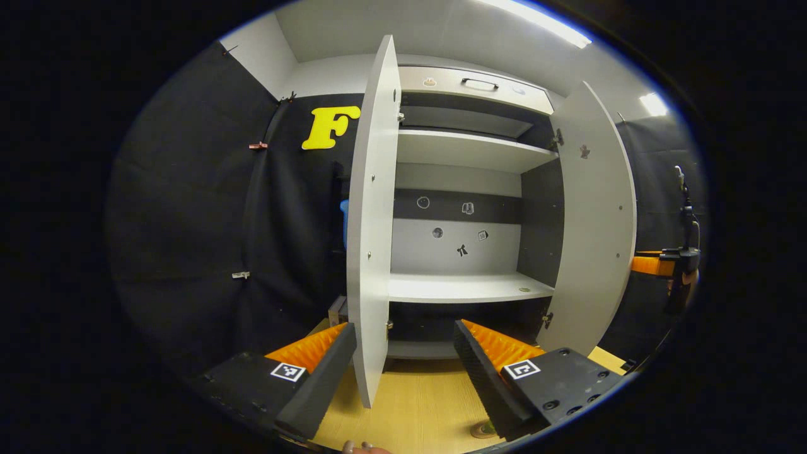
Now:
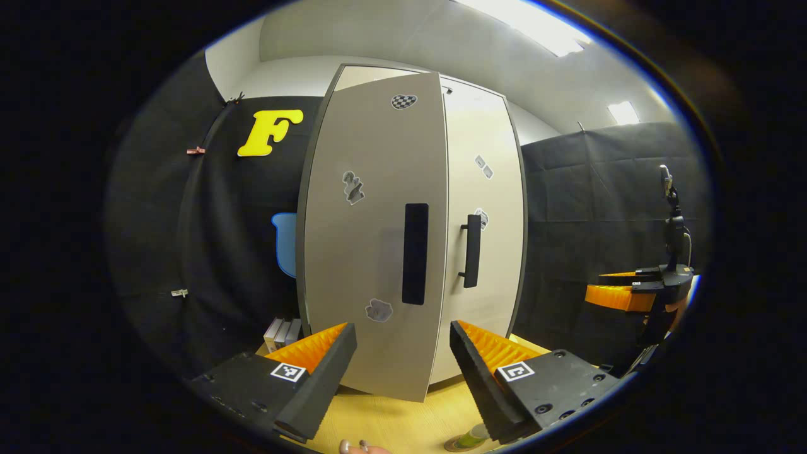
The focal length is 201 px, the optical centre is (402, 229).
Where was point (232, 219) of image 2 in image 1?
[299, 206]
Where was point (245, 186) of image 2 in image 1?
[312, 177]
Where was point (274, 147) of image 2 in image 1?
[337, 141]
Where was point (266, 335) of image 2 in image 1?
[330, 310]
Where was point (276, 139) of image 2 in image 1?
[338, 133]
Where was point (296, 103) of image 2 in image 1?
[347, 100]
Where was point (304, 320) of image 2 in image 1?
hidden
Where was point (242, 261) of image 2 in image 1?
[308, 245]
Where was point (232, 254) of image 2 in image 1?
[299, 238]
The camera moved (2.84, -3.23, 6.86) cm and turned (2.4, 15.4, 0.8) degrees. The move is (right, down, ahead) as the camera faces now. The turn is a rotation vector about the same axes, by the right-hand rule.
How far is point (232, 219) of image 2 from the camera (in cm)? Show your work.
In image 1: (299, 206)
Lens distortion: too large to triangulate
Depth ≈ 64.4 cm
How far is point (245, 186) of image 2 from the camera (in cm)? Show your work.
In image 1: (312, 177)
Lens distortion: too large to triangulate
Depth ≈ 67.0 cm
